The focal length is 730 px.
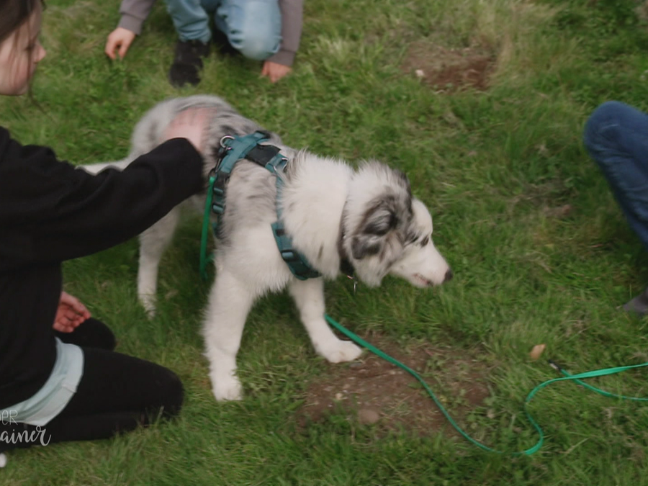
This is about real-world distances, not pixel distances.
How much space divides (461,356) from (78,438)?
1.81 m

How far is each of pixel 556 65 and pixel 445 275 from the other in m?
2.32

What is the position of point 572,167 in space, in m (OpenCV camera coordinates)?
(1.48, -0.45, 4.38)

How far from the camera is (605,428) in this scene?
3126 millimetres

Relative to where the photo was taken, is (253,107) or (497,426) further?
(253,107)

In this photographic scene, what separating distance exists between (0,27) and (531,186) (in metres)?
3.09

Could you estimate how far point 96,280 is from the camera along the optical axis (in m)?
3.95

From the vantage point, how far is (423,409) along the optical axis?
130 inches

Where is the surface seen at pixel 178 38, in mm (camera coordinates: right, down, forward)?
(-1068, -1505, 5319)

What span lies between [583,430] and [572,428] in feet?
0.14

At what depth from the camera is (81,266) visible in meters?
4.01

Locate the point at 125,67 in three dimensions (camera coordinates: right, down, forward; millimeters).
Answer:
(-1449, -1283, 5269)

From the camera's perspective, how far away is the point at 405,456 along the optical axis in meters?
3.04

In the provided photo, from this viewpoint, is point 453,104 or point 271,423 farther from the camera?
point 453,104

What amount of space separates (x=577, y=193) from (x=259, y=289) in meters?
2.10

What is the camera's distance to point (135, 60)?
534 centimetres

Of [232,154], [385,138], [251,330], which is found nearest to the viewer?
[232,154]

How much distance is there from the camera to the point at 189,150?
2785mm

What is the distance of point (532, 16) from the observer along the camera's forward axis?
535cm

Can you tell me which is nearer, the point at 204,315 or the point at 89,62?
the point at 204,315

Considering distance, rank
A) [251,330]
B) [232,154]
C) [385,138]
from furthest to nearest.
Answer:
[385,138], [251,330], [232,154]

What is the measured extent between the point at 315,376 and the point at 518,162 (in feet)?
6.30

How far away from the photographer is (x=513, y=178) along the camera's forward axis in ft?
14.4
